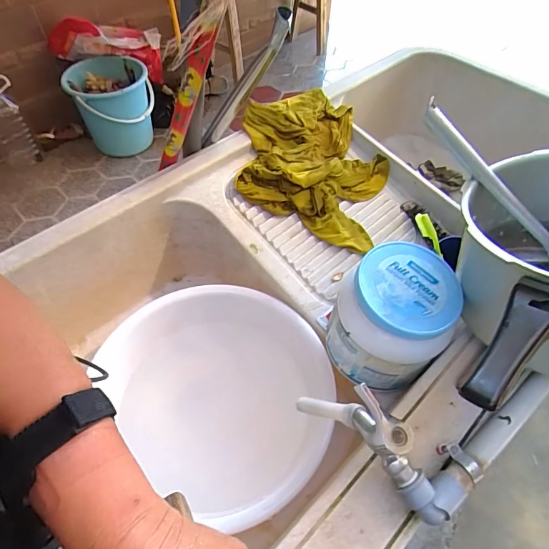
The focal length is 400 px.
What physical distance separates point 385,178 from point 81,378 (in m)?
0.65

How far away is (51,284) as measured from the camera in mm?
581

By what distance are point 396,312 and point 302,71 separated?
7.596ft

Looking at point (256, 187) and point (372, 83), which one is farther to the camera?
point (372, 83)

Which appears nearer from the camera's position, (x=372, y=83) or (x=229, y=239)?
(x=229, y=239)

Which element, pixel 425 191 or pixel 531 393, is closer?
pixel 531 393

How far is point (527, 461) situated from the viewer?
127.3 centimetres

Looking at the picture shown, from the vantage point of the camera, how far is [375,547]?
1.167 ft

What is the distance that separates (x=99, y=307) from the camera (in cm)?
67.3

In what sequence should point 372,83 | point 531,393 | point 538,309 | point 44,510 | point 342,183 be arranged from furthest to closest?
point 372,83
point 342,183
point 531,393
point 538,309
point 44,510

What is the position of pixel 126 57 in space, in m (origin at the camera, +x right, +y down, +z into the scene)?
(-0.650, -0.951, 1.769)

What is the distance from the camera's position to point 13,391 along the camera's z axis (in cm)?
23.1

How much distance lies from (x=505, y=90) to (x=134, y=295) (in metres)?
0.90

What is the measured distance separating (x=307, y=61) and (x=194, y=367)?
2.24 meters

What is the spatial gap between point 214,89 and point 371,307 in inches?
80.64

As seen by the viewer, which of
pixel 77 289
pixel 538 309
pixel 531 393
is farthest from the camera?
pixel 77 289

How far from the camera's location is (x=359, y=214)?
2.351 ft

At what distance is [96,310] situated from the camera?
672 mm

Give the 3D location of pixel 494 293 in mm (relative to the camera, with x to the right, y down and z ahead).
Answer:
(234, 20, 429)

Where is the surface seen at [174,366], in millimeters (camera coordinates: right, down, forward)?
(-169, 156, 685)

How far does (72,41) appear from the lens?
166.8cm

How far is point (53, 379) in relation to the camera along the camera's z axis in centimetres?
24.6

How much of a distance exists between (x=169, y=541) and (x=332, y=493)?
0.20 metres
